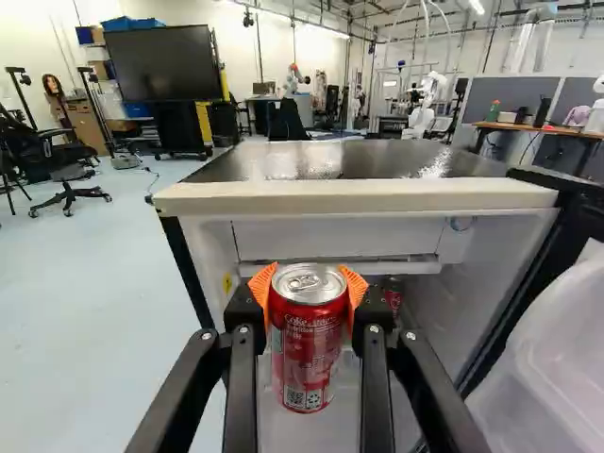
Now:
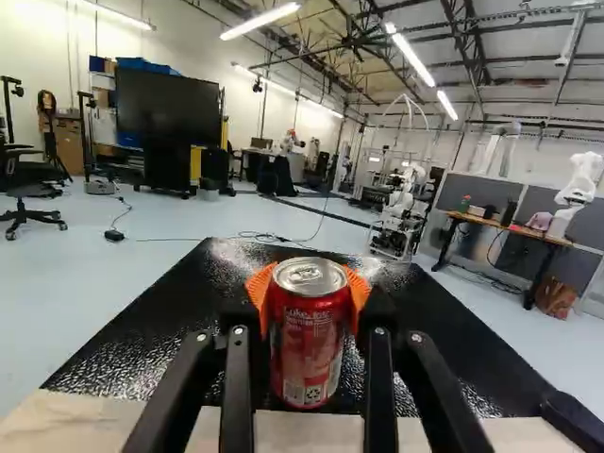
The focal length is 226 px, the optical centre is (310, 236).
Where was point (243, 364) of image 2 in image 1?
on the gripper
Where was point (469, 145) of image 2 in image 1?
[500, 45]
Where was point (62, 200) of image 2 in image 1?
[97, 178]
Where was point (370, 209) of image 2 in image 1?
[389, 140]
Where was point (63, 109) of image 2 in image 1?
[68, 92]
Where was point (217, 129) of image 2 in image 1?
[216, 81]
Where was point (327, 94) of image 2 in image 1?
[326, 12]
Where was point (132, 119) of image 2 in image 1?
[134, 87]
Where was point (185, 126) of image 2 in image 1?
[185, 82]
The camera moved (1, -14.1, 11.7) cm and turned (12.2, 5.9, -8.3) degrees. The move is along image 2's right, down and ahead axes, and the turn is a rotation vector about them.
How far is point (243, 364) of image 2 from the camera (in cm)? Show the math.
Same point in image 1: it moves with the camera, so can't triangulate
Depth ≈ 10.6 cm
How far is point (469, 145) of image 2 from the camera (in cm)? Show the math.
Same point in image 1: (500, 45)
Lens distortion: too large to triangulate
Depth ≈ 653.8 cm
